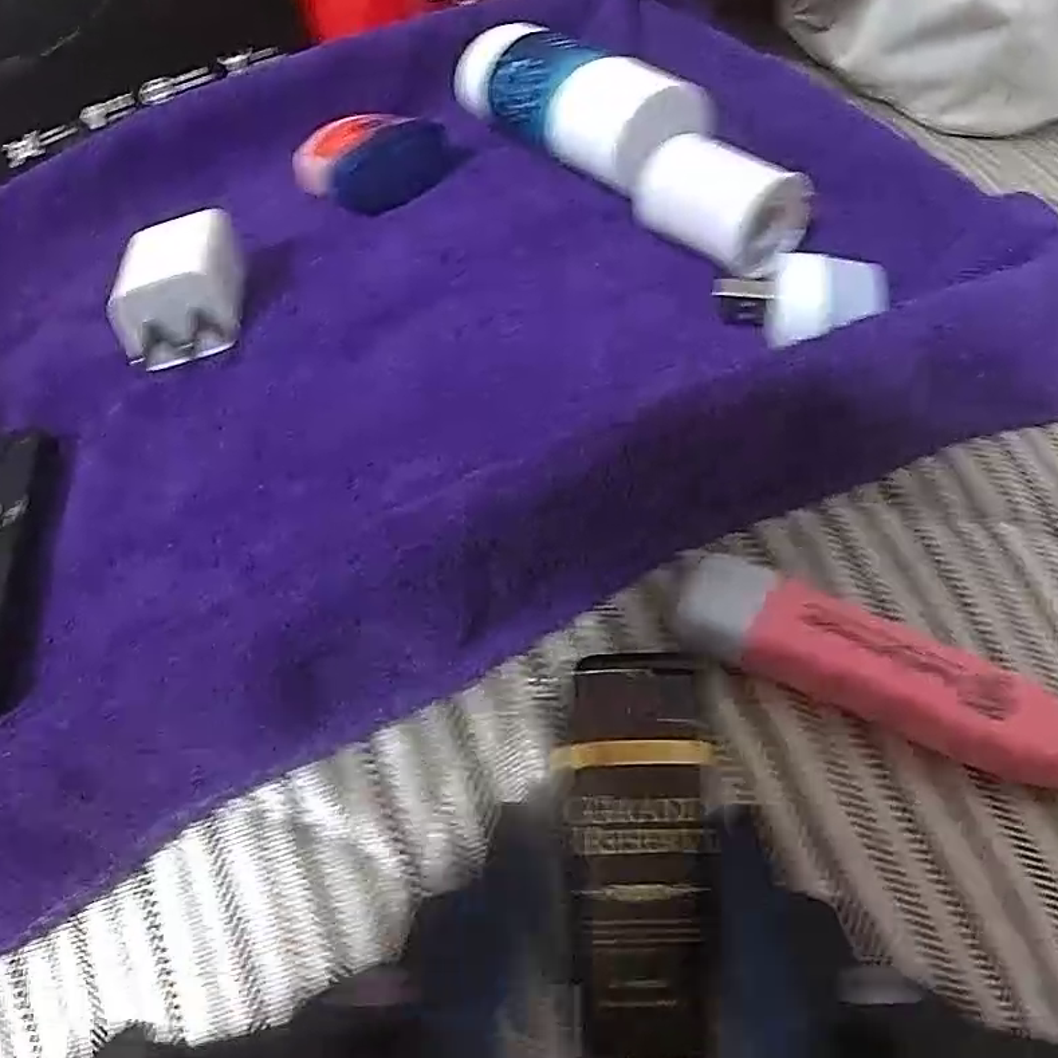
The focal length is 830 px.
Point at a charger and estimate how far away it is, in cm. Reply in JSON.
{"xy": [179, 288], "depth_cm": 15.9}
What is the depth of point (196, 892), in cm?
12.0
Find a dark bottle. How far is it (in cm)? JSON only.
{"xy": [642, 896], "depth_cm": 11.4}
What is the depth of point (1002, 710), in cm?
12.6
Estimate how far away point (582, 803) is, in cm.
12.0
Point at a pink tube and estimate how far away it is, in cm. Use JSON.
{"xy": [904, 675], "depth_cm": 12.9}
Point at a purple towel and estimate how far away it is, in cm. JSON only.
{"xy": [394, 440], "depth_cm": 16.2}
